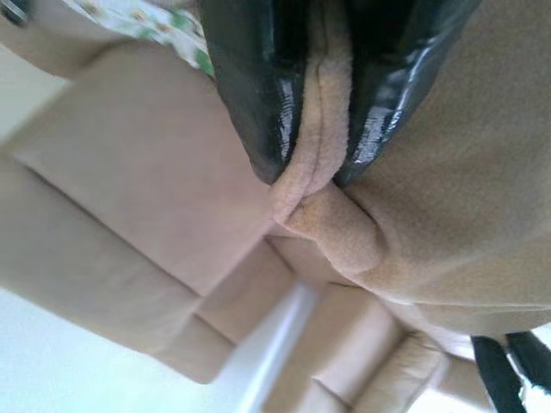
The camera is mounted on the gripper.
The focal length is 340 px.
| camera depth of pixel (154,237) | 847 millimeters. |
| camera depth of the pillow at (448,198) | 106 millimeters. |
| camera depth of pixel (497,338) | 181 millimeters. |
| camera depth of pixel (450,141) | 103 millimeters. |
| camera depth of pixel (492,98) | 94 millimeters. |
| camera depth of pixel (394,255) | 106 millimeters. |
